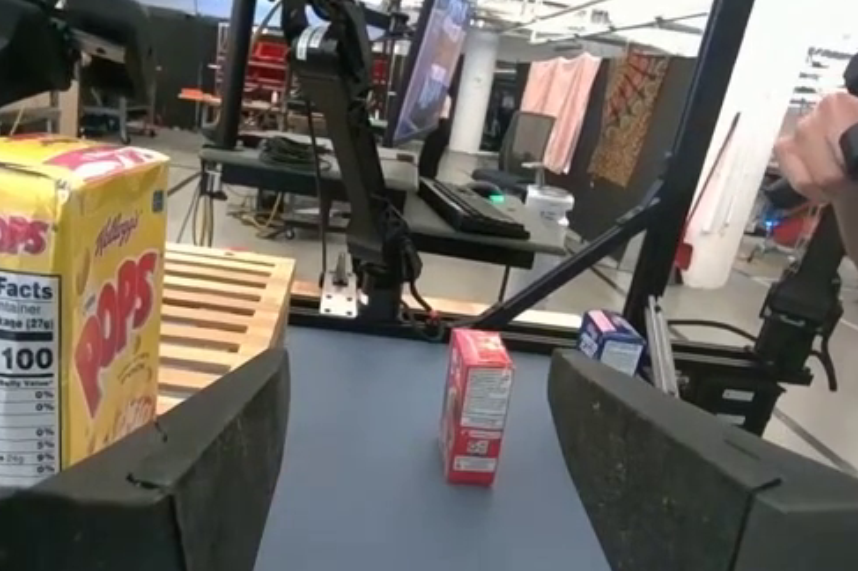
Prompt: Would the test x > width / 2 evaluate to true for the blue cereal box at x=608, y=341?
Response: Yes.

Prompt: Going by the picture, should the yellow cereal box at x=30, y=212 be shifted right or left to make it more off-centre?
Response: Left.

Prompt: If the hand sits mid-frame, which side of it, right or left, has less room to spare because of the blue cereal box at x=608, y=341?
Response: Right.

